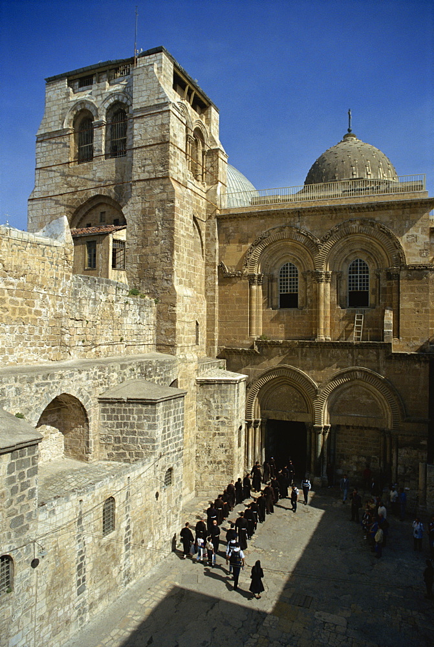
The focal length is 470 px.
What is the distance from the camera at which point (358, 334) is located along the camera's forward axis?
53.5 ft

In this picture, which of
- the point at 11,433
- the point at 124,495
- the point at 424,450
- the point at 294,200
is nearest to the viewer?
the point at 11,433

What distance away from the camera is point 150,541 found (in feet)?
34.3

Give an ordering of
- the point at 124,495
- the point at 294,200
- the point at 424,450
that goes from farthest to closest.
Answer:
1. the point at 294,200
2. the point at 424,450
3. the point at 124,495

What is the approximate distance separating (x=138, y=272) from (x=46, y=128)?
6.71m

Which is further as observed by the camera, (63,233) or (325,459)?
(325,459)

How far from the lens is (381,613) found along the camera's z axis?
912 centimetres

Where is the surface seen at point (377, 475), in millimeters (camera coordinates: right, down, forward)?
(5421, 5148, 16000)

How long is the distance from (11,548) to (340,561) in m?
7.68

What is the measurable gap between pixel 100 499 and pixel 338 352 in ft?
32.2

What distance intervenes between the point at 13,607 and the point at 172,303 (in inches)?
360

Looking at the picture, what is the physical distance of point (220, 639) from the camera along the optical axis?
26.9ft

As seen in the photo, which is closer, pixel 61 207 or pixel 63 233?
pixel 63 233

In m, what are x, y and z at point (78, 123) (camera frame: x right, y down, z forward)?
(-4.88, -7.06, 16.69)

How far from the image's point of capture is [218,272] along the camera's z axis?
17.8m

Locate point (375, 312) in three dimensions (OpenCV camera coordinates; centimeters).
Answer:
(541, -39, 1616)

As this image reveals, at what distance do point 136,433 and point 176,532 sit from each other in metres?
2.93

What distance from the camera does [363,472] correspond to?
52.9 ft

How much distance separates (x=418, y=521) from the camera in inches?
459

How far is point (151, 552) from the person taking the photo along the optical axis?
1052cm

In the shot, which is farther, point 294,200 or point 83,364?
point 294,200

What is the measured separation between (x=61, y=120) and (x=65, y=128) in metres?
0.38

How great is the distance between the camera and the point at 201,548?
35.5 ft
